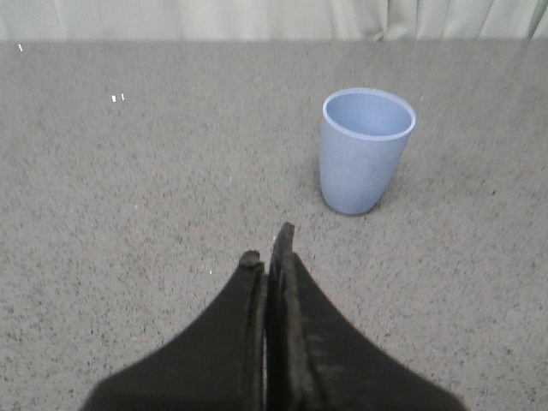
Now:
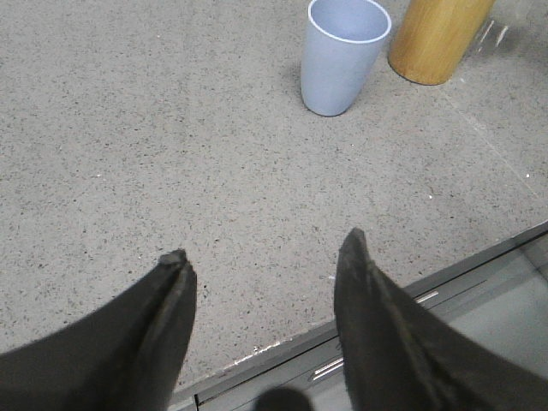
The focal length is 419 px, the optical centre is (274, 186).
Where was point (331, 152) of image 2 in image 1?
[527, 267]
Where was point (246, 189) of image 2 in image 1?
[423, 286]
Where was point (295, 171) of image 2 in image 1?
[482, 279]
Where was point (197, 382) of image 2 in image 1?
out of view
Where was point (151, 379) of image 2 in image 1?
on the gripper
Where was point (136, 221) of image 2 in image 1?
hidden
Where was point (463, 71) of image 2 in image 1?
out of view
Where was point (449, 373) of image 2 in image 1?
on the gripper
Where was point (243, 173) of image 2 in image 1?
[421, 268]
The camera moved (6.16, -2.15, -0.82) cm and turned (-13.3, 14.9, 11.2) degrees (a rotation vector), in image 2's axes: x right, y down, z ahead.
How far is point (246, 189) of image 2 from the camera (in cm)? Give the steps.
Match in image 1: (423, 286)
Lens distortion: small
Corrected for the turn = (423, 286) rotated by (13.3, -14.9, -11.2) degrees = (313, 166)
Disparity in x = 313 - 246 = 67 px
Pixels from centre = 313 - 274 = 39 px
Depth = (focal length * move right - pixels from centre * move ahead) / disparity = (419 * 6.16 - 39 * (-0.82)) / 67 = (2581.04 - (-31.98)) / 67 = 2613.02 / 67 = 39.0 cm
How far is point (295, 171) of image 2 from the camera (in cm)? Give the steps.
Match in image 1: (482, 279)
Lens distortion: small
Corrected for the turn = (482, 279) rotated by (13.3, -14.9, -11.2) degrees = (361, 149)
Disparity in x = 361 - 295 = 66 px
Pixels from centre = 361 - 274 = 87 px
Depth = (focal length * move right - pixels from centre * move ahead) / disparity = (419 * 6.16 - 87 * (-0.82)) / 66 = (2581.04 - (-71.34)) / 66 = 2652.38 / 66 = 40.2 cm
